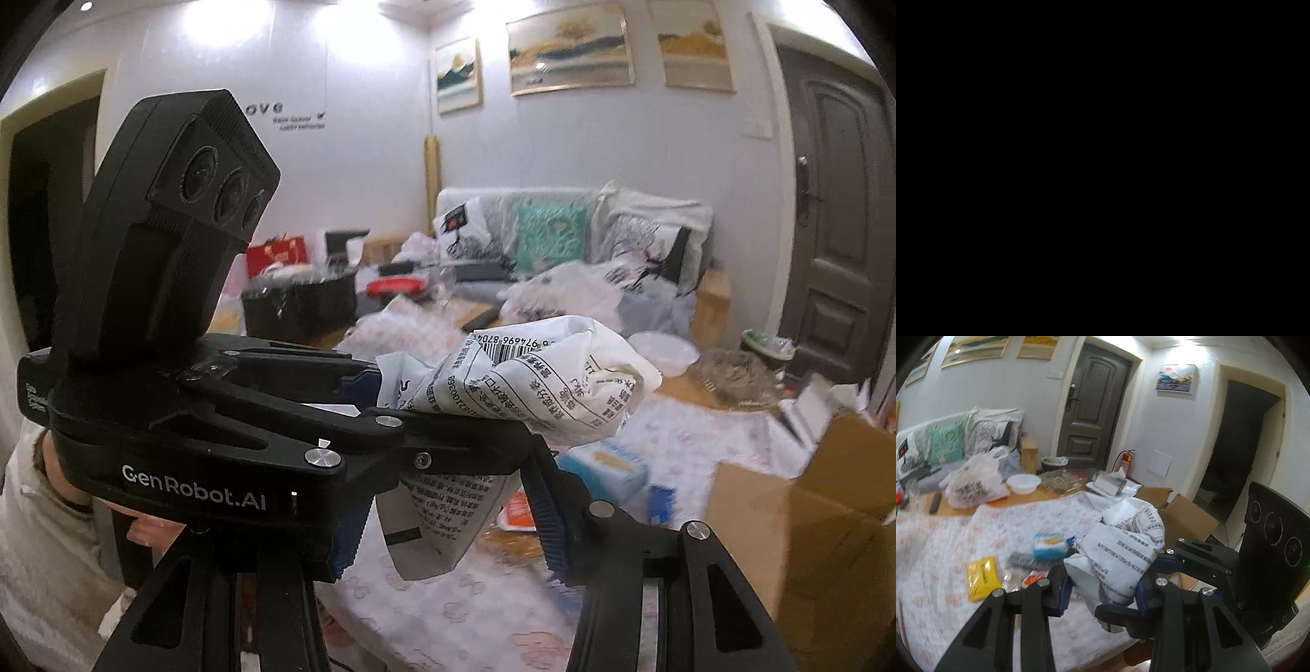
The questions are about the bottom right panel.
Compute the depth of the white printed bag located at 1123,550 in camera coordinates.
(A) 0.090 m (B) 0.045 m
A
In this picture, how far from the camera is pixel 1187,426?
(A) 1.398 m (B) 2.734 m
A
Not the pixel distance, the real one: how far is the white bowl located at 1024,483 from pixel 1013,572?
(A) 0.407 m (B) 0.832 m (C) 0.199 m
A
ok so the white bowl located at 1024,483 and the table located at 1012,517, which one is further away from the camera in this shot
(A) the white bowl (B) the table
A
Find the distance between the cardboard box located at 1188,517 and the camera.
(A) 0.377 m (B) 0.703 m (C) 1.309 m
A
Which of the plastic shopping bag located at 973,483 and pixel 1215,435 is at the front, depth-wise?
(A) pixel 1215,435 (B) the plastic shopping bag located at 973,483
B
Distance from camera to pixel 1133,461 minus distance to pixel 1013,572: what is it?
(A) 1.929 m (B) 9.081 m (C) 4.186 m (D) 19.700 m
A
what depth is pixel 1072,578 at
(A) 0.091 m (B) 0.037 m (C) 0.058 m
A
